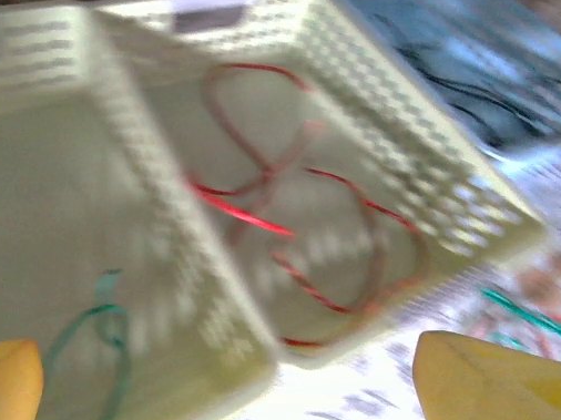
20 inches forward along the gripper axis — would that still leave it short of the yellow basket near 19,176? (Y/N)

N.

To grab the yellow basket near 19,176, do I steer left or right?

left

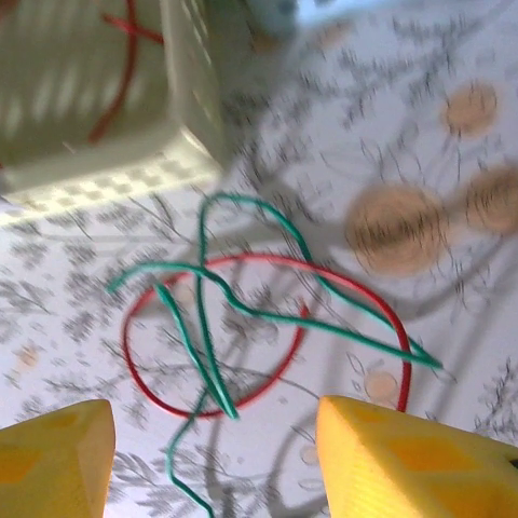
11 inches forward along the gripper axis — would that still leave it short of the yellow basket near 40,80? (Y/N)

N.

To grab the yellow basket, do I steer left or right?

left

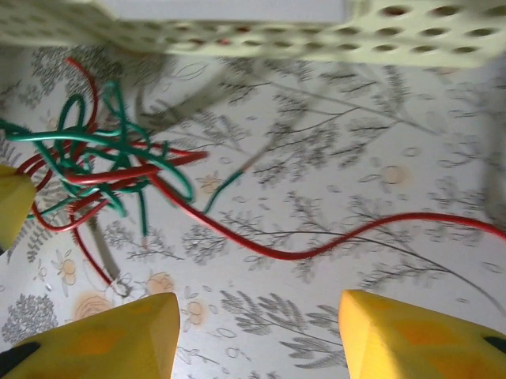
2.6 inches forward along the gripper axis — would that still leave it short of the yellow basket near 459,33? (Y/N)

N.

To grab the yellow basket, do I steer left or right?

right

